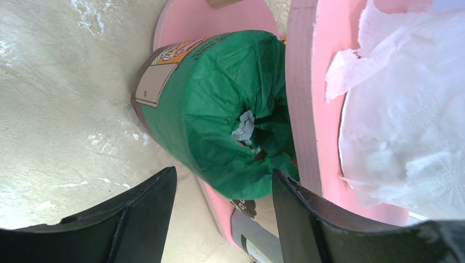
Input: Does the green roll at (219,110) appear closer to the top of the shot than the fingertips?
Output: Yes.
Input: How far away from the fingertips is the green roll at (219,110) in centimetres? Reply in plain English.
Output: Right now, the green roll at (219,110) is 3.9 cm from the gripper tips.
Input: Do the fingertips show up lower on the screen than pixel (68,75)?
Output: Yes.
